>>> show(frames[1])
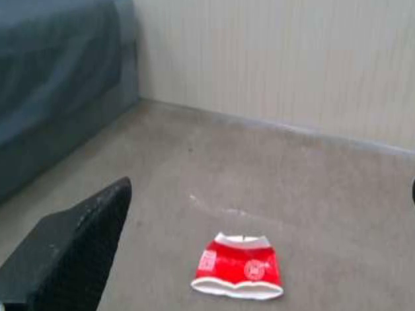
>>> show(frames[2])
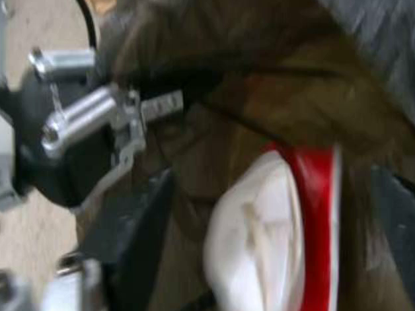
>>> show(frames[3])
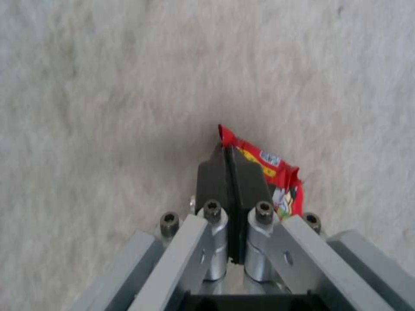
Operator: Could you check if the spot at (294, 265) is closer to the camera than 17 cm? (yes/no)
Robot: yes
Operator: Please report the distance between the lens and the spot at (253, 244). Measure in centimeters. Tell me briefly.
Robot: Depth: 9.4 cm.
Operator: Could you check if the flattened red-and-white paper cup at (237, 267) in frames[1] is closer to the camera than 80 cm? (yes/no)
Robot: yes
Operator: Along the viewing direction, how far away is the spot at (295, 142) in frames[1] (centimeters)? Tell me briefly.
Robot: 103.9 cm, roughly.
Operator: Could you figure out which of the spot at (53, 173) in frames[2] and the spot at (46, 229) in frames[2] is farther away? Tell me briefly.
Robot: The spot at (46, 229) in frames[2] is deeper.
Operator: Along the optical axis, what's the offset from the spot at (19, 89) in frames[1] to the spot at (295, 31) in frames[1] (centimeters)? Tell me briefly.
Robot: Approximately 23.5 cm.
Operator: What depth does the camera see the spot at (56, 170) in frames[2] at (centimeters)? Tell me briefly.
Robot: It's roughly 21.3 cm from the lens.
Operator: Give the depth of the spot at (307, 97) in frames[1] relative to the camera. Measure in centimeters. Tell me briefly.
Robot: About 106.2 cm.
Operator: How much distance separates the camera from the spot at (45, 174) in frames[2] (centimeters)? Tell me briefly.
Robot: The camera is 21.4 cm from the spot at (45, 174) in frames[2].
